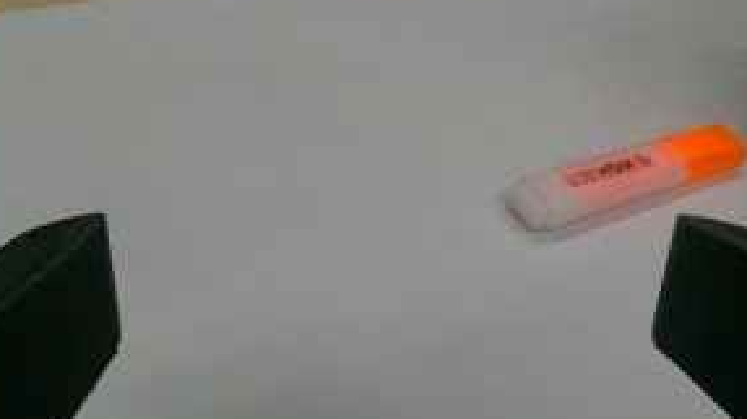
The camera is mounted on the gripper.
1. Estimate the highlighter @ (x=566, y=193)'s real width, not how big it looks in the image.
2.2 cm
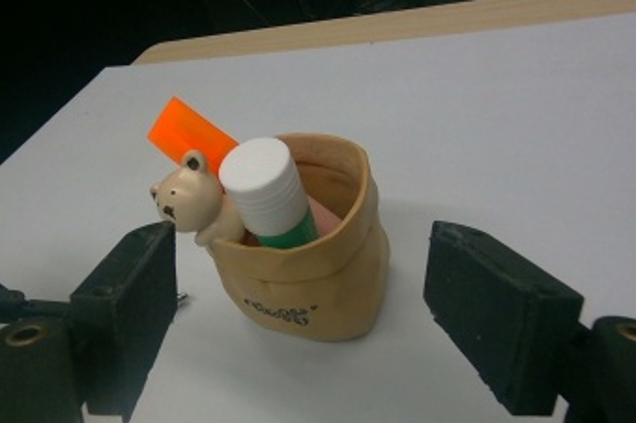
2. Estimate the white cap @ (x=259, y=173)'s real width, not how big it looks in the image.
2.3 cm
